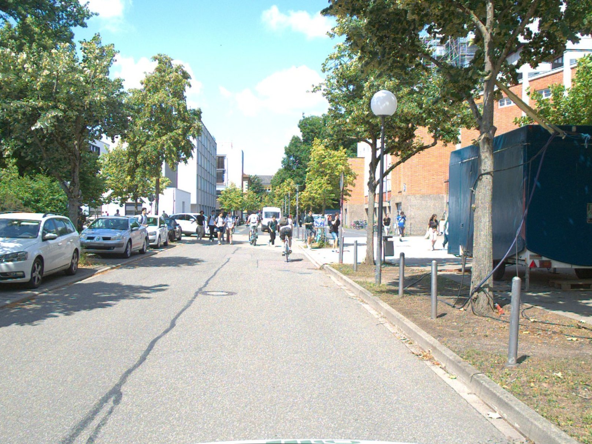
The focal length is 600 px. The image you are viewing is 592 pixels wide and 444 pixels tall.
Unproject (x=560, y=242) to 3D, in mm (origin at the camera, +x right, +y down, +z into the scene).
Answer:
(4968, 359, 11361)

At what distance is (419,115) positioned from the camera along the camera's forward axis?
693 inches

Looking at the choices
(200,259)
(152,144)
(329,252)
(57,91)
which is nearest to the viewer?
(57,91)

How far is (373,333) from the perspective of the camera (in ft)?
26.7

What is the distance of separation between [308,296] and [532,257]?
4.33m

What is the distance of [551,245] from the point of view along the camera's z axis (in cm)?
1134

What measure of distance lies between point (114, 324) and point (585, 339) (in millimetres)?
6178

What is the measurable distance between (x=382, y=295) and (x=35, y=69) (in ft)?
36.1

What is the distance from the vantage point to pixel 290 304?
34.8 ft

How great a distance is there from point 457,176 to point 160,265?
9257 millimetres

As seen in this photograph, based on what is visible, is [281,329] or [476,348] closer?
[476,348]

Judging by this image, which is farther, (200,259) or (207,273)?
(200,259)

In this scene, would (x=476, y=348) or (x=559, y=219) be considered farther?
(x=559, y=219)

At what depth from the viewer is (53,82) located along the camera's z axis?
16230mm

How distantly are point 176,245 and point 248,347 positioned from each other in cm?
2385

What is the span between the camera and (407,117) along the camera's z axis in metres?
16.2

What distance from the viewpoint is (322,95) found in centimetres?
1874

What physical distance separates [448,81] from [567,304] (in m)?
3.88

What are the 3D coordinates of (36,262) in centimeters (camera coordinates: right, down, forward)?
(-531, 79, 1208)

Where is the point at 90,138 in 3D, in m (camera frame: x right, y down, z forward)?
(-6.52, -2.52, 18.75)

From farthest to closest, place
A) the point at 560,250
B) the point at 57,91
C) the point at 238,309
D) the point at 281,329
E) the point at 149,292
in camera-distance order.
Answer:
the point at 57,91, the point at 149,292, the point at 560,250, the point at 238,309, the point at 281,329

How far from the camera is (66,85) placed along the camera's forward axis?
15.7 meters

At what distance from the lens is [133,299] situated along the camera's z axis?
11.0 meters
